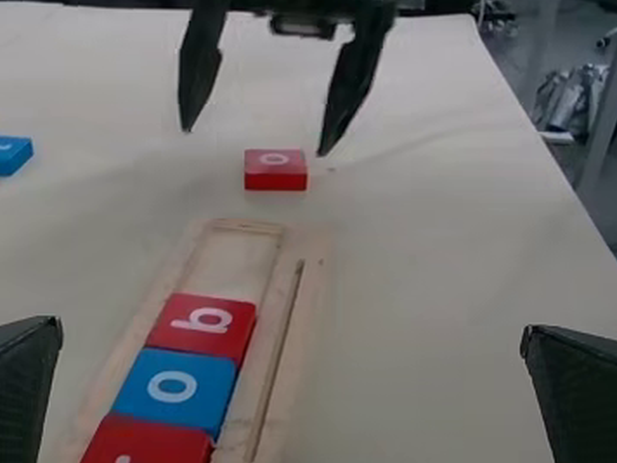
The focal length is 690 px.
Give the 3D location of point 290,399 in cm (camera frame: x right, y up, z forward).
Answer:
(-0.6, -5.4, 21.4)

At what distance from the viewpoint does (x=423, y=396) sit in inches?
8.82

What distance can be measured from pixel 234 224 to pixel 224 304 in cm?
7.8

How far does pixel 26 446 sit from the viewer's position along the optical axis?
82 millimetres

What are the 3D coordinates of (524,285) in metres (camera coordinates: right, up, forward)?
(0.089, -0.023, 0.291)

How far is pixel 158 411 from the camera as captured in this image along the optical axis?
0.19m

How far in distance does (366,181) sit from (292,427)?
0.19 metres

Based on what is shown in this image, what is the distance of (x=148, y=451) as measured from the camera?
0.18m

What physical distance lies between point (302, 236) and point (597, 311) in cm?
12.5

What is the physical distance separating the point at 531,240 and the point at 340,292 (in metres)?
0.10

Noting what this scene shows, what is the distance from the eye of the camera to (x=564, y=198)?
0.37m

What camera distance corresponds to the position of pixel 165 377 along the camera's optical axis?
203mm

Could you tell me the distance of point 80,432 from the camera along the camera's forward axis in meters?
0.19

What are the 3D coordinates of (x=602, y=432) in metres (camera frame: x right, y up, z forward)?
(0.035, -0.024, 0.083)

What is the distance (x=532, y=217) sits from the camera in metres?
0.35

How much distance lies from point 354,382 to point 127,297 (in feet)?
0.32

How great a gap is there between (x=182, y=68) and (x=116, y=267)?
10.6 cm

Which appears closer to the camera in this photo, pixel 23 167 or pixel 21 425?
pixel 21 425

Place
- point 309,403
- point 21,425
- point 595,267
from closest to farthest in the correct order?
point 21,425, point 309,403, point 595,267

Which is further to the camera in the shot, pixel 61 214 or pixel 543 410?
pixel 61 214

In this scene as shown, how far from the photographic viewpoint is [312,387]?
0.23 metres

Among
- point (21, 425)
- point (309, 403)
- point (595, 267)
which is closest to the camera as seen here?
point (21, 425)

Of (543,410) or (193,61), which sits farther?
(193,61)
